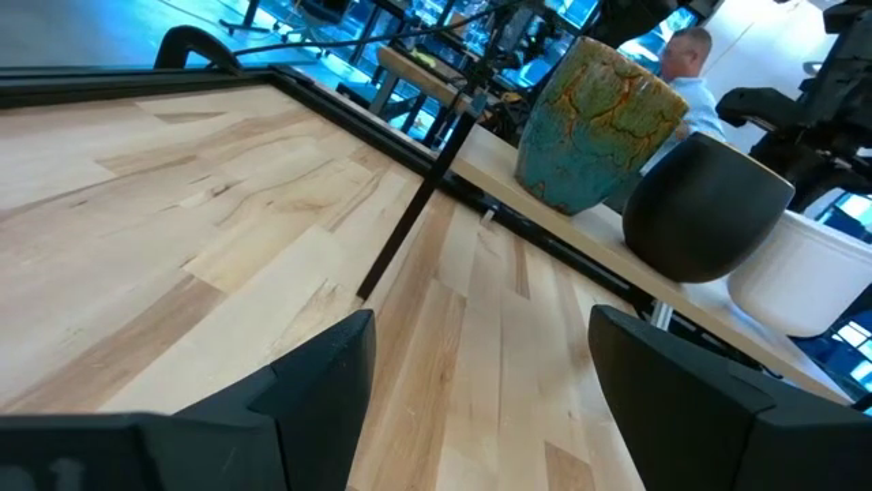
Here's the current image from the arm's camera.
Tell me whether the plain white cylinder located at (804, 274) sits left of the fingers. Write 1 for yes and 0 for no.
0
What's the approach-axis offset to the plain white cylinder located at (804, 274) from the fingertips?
About 23.7 cm along the axis.
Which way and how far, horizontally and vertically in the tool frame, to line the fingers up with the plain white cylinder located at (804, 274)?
The gripper should go 29.1 cm to the right and 8.7 cm down.
